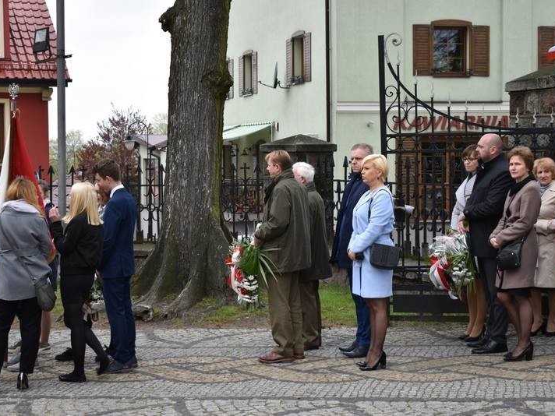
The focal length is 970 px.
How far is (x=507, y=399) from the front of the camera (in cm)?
751

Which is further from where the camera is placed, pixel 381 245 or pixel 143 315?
pixel 143 315

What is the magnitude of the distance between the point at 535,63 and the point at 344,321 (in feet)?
69.9

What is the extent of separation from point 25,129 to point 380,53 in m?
18.9

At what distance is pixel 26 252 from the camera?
8163 millimetres

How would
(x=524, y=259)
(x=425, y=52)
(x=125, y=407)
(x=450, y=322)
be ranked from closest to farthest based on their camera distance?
(x=125, y=407)
(x=524, y=259)
(x=450, y=322)
(x=425, y=52)

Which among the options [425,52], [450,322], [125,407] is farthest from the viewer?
[425,52]

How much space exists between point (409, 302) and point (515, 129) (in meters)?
2.27

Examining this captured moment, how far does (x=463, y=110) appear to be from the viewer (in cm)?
3048

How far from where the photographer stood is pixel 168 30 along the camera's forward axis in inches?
499

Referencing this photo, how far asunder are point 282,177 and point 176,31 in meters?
4.08

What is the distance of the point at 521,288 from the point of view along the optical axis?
8.88 metres

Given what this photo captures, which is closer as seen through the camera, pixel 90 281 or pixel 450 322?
pixel 90 281

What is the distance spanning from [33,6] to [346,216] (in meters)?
21.8

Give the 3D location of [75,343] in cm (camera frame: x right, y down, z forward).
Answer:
(-175, 117, 835)

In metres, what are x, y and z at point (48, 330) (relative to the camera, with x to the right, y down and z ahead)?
(-2.29, 1.23, 9.68)

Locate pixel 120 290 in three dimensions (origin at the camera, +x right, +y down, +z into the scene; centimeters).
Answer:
(-141, 74, 870)

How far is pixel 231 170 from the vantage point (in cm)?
1397

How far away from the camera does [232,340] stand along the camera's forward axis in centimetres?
1032

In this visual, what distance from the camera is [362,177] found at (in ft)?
29.8

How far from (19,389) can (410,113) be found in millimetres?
23939

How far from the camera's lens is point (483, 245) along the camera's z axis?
939cm

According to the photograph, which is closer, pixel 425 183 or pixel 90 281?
pixel 90 281
